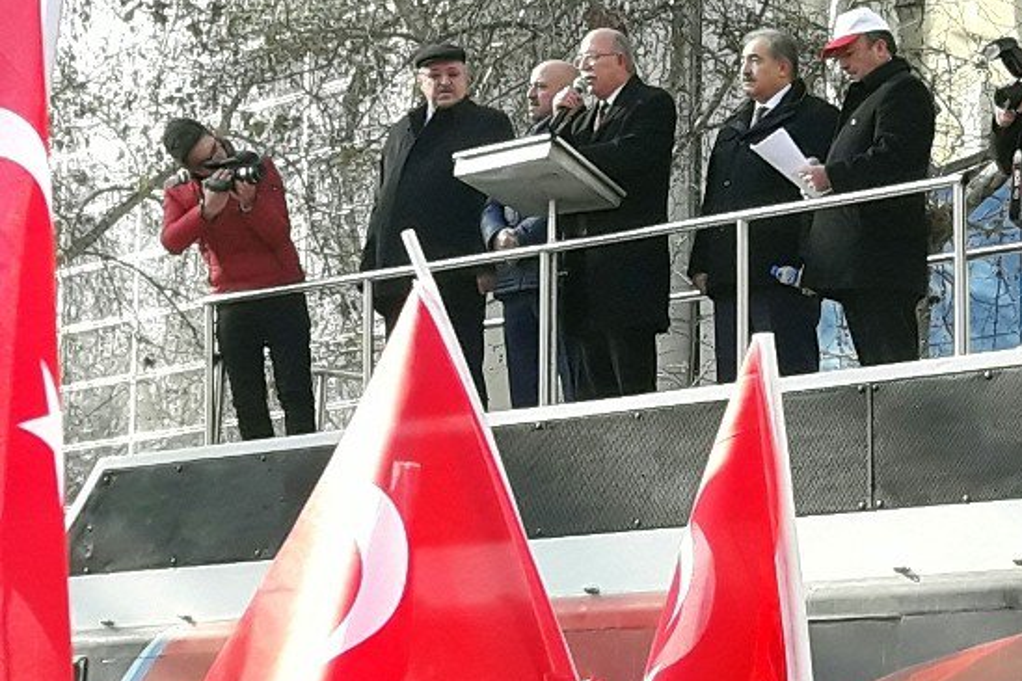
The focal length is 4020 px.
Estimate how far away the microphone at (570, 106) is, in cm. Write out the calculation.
Edges: (547, 124), (590, 87)
Actual size parallel to the image plane: about 20.6 cm
Size in pixels = sqrt((590 - 547)^2 + (124 - 87)^2) = 57 px
Depth = focal length * actual size / size in pixels = 4020 * 20.6 / 57 = 1452.8 cm
